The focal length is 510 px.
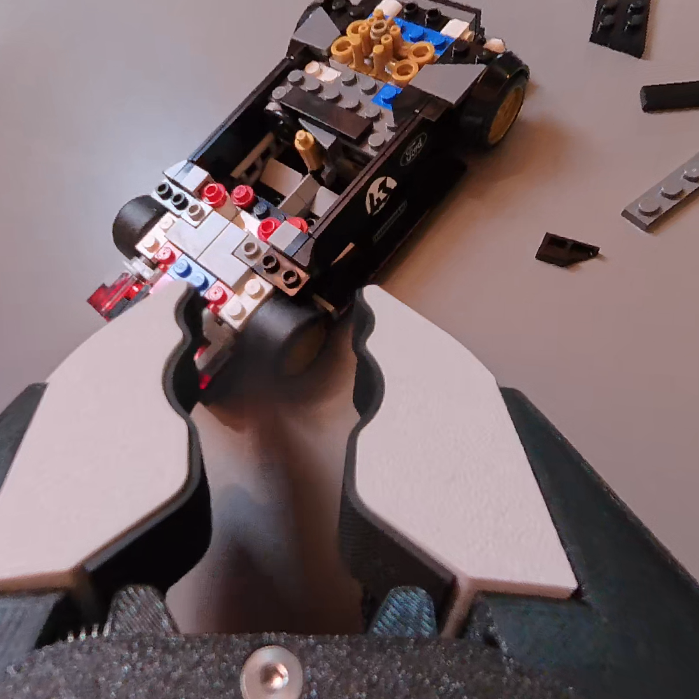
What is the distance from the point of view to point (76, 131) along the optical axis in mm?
209

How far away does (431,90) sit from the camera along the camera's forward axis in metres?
0.150

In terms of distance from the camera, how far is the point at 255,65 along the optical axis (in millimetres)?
206

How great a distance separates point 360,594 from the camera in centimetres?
13.4

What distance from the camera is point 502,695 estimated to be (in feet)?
0.172

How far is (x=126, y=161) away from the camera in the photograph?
19.9 cm

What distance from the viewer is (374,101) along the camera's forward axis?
15.5cm

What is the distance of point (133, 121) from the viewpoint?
206 millimetres

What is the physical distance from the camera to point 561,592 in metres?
0.067
